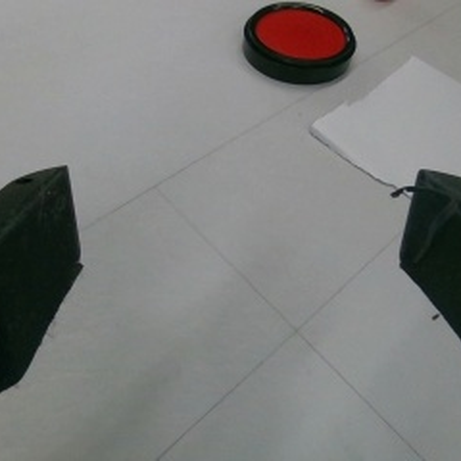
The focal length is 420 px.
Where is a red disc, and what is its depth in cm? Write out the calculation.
Position in the image: (296, 31)
Opposite edges: (256, 33), (344, 33)
Apparent span = 344 − 256 = 88 px
True span ≈ 5.6 cm
Depth = focal length × true span / apparent span = 420 × 5.6 / 88 = 26.7 cm
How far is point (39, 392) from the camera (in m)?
0.145
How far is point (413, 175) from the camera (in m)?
0.211
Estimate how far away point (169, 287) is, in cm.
17.1
